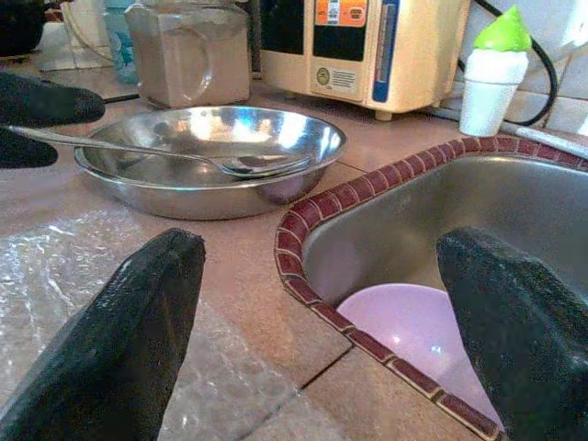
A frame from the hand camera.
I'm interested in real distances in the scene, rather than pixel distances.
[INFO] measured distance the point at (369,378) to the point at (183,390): 6.2 cm
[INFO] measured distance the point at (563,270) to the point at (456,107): 23.0 cm
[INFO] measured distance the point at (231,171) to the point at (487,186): 26.0 cm
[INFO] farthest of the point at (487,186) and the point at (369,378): the point at (487,186)
